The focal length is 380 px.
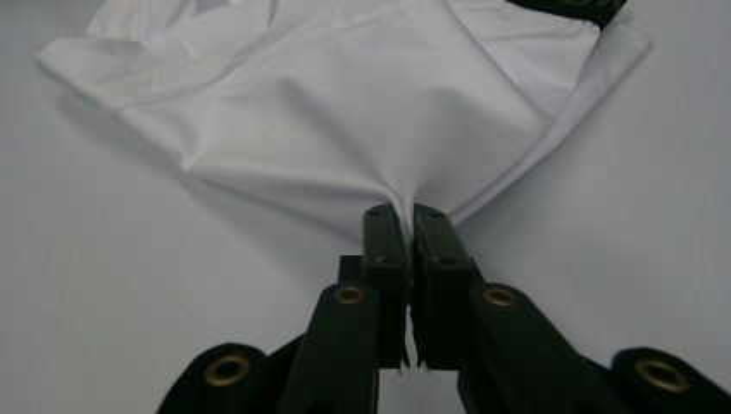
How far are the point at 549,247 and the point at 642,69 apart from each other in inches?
4.65

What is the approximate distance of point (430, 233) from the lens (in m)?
0.087

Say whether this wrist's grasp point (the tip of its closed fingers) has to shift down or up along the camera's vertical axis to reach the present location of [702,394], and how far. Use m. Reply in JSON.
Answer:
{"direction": "down", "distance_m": 0.019}

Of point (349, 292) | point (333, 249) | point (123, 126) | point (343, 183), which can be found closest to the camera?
point (349, 292)

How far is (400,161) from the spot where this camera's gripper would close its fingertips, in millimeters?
36

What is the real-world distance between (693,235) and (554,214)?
0.177 ft

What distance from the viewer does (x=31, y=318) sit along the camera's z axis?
146 millimetres

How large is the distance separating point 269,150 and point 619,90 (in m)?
0.171

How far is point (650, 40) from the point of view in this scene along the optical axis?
0.198 m

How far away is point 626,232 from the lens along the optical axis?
0.149m

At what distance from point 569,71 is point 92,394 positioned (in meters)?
0.234

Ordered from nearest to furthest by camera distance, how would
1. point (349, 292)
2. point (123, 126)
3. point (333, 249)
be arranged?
point (349, 292)
point (333, 249)
point (123, 126)

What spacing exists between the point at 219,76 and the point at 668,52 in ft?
0.755

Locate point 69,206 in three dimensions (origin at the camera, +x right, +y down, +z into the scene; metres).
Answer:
(-0.134, 0.000, 0.169)

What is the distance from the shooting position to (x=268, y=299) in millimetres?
144

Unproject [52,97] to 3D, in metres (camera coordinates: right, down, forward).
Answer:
(-0.170, -0.059, 0.202)

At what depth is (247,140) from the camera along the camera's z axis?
0.158 metres

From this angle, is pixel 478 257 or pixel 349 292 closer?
pixel 349 292

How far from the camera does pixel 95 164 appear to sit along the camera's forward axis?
7.06 inches

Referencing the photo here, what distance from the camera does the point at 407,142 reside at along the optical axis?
150mm

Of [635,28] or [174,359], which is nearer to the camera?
[174,359]

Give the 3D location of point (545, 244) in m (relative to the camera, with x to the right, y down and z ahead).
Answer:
(0.071, 0.015, 0.147)

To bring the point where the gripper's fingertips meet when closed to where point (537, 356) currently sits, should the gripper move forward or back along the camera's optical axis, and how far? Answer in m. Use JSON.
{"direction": "back", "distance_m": 0.058}

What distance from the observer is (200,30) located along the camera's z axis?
0.204m

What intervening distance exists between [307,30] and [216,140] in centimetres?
8.5

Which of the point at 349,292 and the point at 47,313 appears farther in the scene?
the point at 47,313

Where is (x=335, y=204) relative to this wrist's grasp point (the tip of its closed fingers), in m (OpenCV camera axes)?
(-0.019, -0.007, 0.016)
